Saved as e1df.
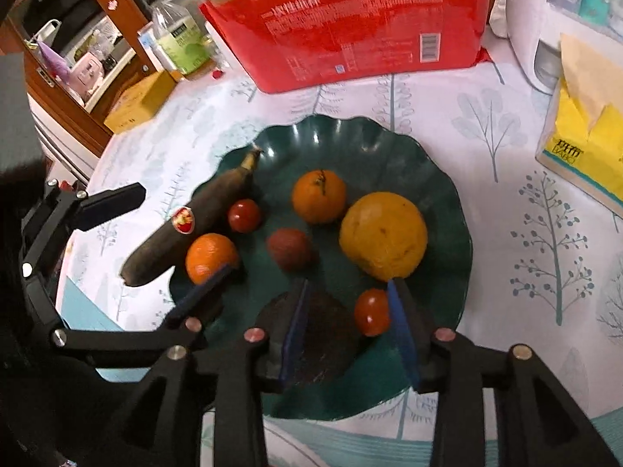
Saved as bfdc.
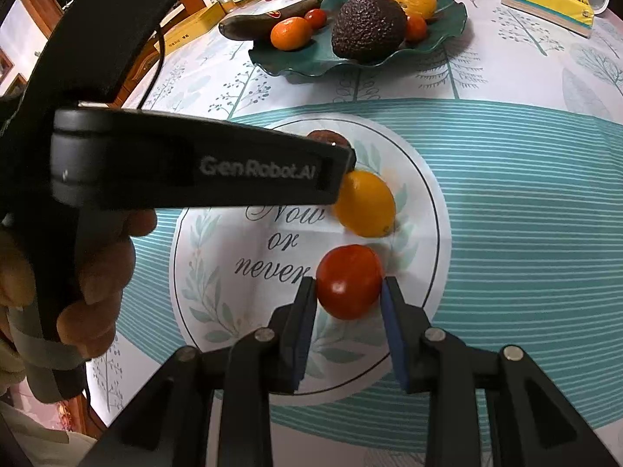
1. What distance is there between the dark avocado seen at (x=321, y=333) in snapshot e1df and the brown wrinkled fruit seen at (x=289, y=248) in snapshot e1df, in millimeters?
56
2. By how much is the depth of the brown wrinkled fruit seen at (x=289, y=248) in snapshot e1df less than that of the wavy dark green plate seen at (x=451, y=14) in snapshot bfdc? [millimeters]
44
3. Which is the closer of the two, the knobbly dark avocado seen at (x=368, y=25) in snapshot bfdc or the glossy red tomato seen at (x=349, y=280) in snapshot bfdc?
glossy red tomato
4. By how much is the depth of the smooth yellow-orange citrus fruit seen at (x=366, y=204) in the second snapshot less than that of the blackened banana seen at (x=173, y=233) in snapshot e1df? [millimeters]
50
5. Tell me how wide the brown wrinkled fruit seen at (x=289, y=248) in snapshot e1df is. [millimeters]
27
